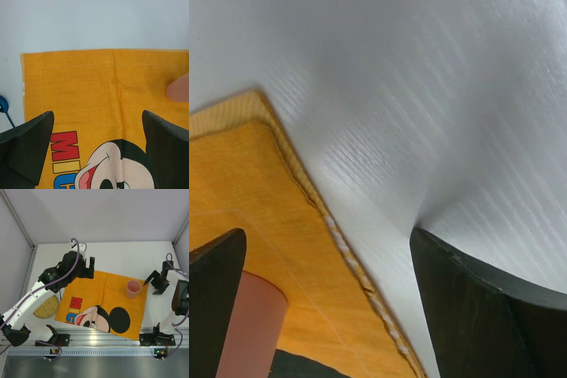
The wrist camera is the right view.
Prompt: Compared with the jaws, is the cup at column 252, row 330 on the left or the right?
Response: The side of the gripper that the cup at column 252, row 330 is on is the left.

